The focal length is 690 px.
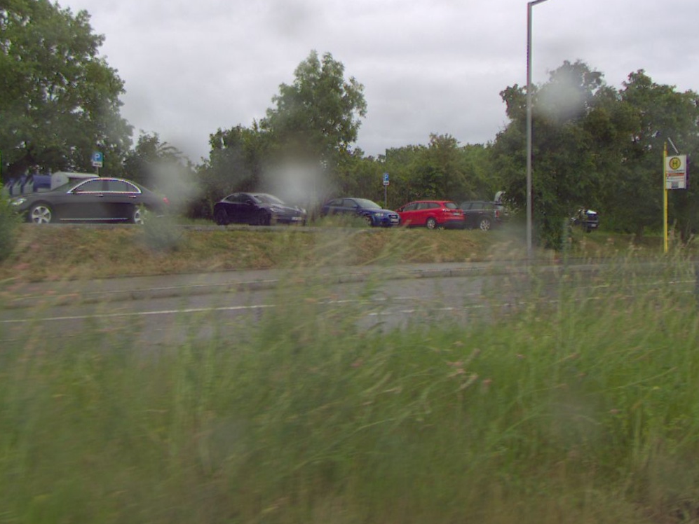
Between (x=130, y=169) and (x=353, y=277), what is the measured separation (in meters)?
28.6

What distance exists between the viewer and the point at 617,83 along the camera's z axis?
1124 inches

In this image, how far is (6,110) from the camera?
80.7 feet

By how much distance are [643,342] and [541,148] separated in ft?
73.4

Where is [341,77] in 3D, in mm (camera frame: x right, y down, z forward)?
(-391, -7727, 29732)

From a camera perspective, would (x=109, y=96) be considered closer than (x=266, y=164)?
Yes

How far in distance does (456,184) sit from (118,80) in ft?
70.9

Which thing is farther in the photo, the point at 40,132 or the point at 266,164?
the point at 266,164

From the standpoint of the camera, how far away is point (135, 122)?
99.1 feet

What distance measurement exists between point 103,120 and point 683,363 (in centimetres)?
2761

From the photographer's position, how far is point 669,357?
12.7 ft

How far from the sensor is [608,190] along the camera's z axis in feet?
99.2

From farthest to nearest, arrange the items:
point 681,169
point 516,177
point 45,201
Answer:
point 681,169
point 516,177
point 45,201

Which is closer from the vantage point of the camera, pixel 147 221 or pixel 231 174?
pixel 147 221

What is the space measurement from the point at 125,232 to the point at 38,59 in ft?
45.3

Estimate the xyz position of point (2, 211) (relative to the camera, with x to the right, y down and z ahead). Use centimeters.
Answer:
(-670, -93, 1264)

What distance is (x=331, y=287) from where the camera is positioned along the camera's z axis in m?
3.92

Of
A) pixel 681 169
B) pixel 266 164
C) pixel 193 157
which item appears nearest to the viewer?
pixel 681 169

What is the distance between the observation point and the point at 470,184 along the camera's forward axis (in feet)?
147

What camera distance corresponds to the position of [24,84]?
93.8 ft

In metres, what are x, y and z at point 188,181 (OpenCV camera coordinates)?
(-8.31, -3.94, 34.62)

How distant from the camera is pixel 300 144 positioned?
1185 inches

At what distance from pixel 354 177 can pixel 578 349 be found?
39.5 meters
